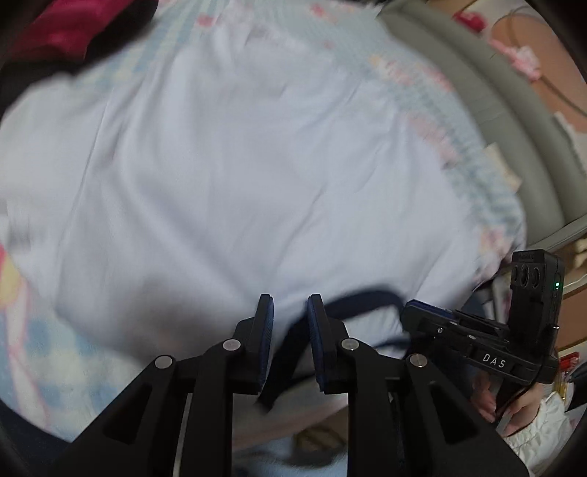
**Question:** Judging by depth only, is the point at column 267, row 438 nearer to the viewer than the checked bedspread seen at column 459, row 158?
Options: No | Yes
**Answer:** Yes

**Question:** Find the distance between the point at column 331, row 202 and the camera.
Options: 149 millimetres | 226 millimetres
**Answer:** 149 millimetres

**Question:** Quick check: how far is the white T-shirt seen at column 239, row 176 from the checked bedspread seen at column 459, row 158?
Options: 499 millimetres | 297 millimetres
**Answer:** 499 millimetres

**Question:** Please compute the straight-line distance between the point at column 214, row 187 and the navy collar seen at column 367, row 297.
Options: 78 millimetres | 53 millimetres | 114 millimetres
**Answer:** 114 millimetres

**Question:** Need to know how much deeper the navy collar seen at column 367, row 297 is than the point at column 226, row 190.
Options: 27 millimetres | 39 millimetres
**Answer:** 27 millimetres

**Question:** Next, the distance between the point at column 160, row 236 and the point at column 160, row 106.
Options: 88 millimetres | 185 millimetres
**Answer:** 88 millimetres

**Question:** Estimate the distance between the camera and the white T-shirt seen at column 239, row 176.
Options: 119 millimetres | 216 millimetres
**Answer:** 119 millimetres

